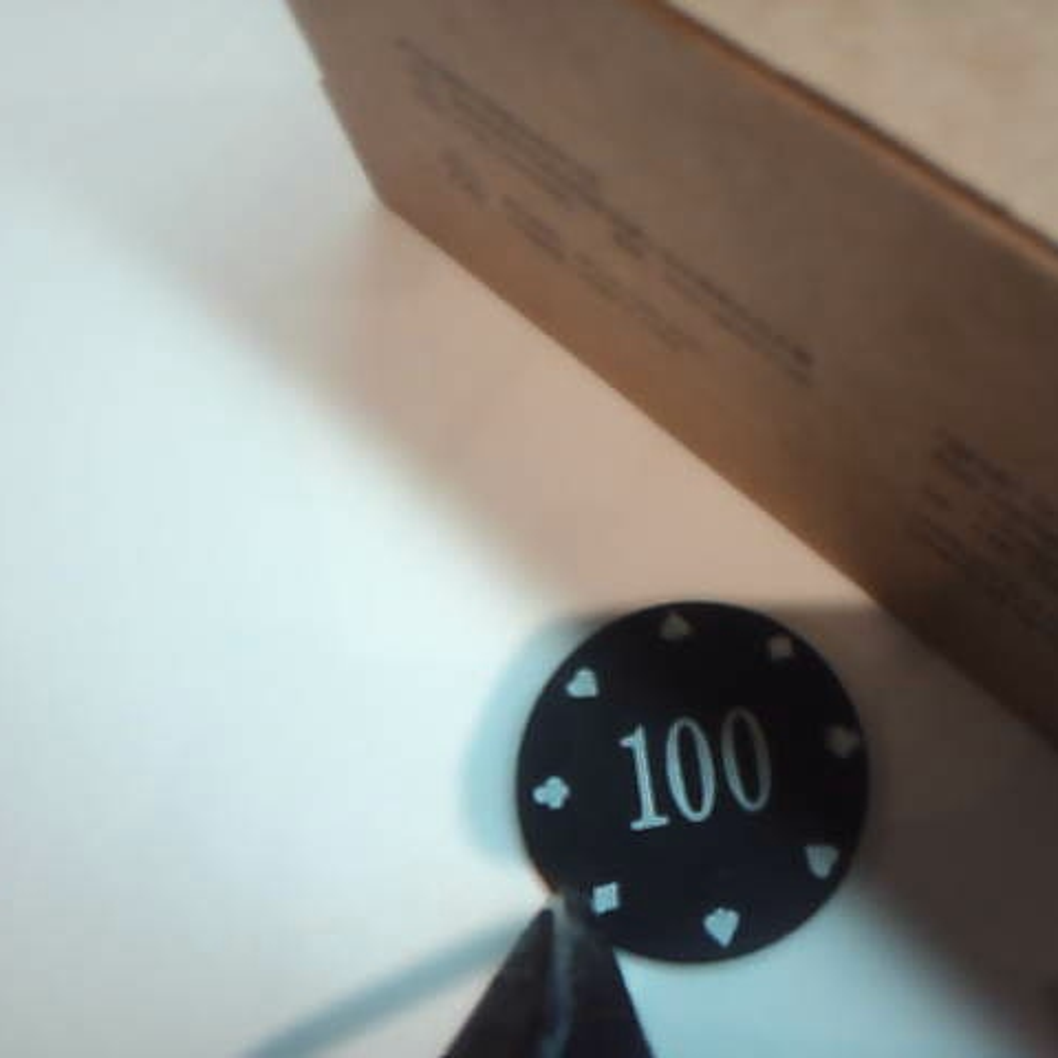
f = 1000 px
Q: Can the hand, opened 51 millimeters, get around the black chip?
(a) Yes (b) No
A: a
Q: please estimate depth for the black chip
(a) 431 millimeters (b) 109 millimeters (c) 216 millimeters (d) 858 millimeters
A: b
